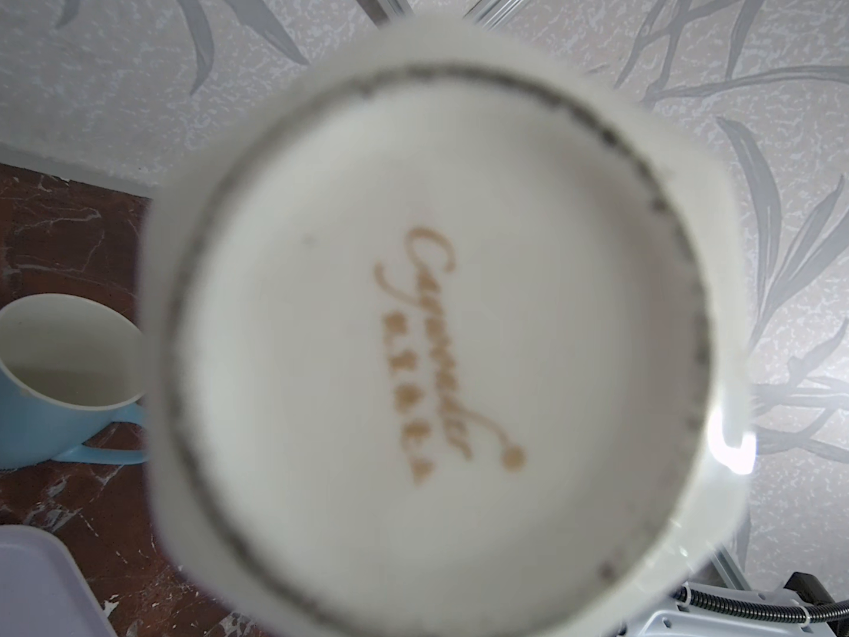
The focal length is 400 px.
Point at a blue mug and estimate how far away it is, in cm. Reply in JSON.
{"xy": [12, 395], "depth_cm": 22.5}
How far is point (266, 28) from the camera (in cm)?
47.0
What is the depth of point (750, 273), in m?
0.59
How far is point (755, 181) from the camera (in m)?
0.58
